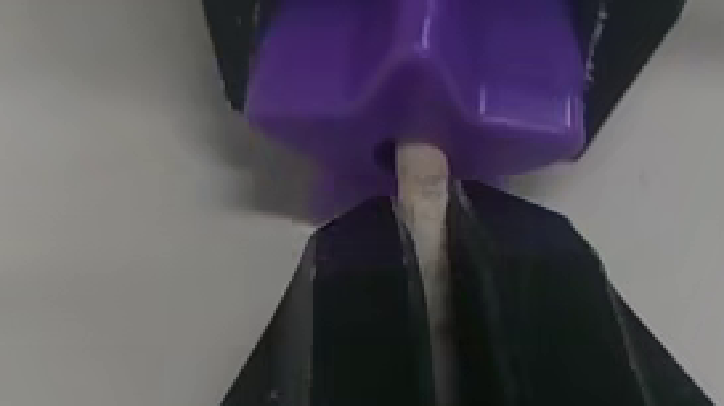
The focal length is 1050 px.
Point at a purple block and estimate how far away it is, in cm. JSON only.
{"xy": [420, 27], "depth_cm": 9.4}
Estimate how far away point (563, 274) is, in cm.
7.6
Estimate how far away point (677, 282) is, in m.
0.11
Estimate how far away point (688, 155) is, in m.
0.12
